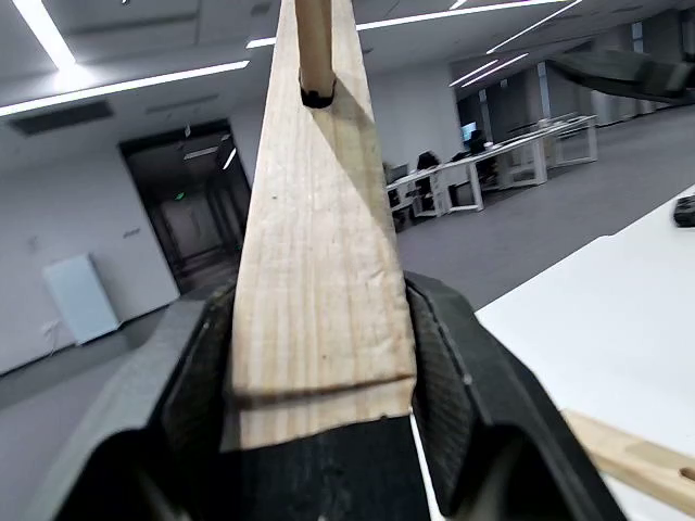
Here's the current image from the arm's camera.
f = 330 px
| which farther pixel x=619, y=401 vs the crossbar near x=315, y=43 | pixel x=619, y=401 |
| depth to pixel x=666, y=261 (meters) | 0.551 |
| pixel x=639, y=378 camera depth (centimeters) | 34.9 |
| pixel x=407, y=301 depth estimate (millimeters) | 82 |
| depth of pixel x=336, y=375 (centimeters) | 7.0 |
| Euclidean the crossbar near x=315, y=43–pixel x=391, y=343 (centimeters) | 8.9 |
